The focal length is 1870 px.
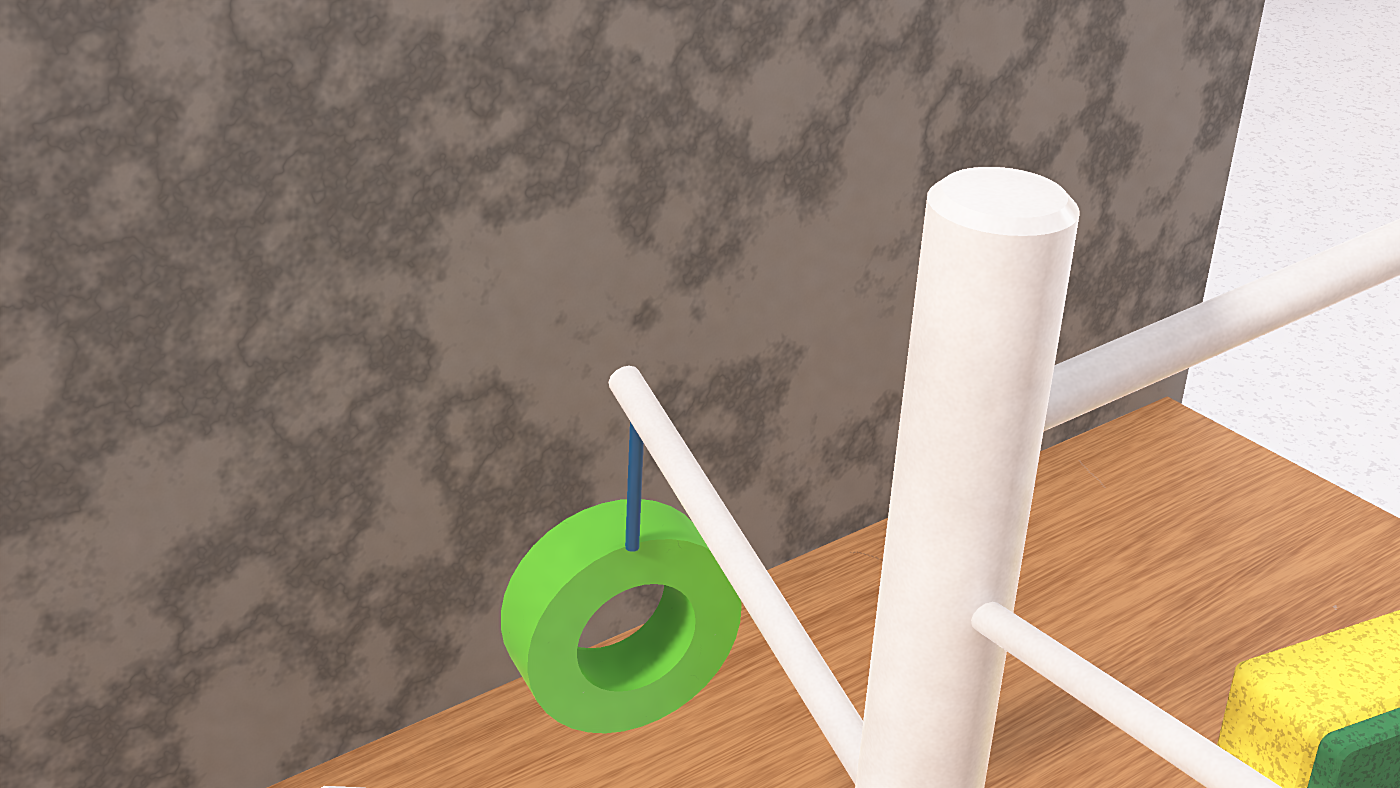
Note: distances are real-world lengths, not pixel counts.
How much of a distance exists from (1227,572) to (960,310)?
45.0 centimetres

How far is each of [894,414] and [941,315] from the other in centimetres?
40.9

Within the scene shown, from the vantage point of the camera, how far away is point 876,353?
670 mm

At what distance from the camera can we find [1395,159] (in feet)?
9.50

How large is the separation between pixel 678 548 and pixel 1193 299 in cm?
40.7

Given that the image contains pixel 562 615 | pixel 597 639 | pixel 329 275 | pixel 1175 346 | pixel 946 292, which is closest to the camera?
pixel 946 292

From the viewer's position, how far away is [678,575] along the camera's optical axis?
460 mm

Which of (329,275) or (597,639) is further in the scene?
(597,639)

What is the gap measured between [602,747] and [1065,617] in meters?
0.18

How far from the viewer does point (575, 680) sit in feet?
1.51

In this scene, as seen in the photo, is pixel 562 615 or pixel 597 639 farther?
pixel 597 639

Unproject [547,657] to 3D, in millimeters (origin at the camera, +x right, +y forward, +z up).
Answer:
(-37, 454, -64)

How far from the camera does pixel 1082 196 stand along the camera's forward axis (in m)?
0.71

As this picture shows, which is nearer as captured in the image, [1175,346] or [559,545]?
[1175,346]

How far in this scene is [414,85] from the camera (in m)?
0.50

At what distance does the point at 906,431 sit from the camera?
300mm

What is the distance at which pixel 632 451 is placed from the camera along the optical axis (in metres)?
0.43

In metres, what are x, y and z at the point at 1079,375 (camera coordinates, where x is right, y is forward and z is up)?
(0.062, 0.306, 0.003)

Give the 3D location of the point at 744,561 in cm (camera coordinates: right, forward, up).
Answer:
(0.9, 39.0, -3.5)

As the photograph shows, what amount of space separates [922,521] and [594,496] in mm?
313

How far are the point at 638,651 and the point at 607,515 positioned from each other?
0.04 meters

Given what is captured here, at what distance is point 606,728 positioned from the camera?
474 mm

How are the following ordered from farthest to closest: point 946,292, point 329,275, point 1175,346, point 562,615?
1. point 329,275
2. point 562,615
3. point 1175,346
4. point 946,292
